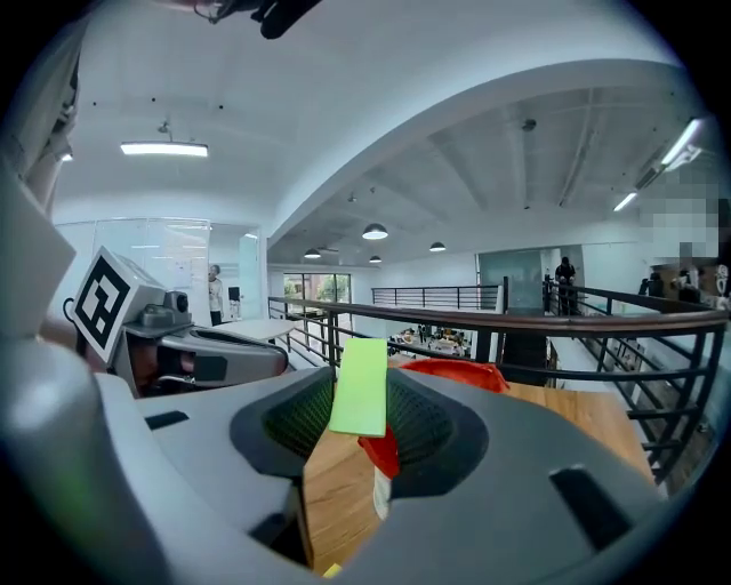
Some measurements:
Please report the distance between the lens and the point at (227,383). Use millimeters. 106 mm
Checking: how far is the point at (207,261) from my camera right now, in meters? 2.411 m
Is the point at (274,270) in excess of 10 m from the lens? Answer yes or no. no
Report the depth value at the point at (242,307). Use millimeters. 3444 mm
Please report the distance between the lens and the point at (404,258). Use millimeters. 7284 mm
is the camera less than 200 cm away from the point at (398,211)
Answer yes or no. no
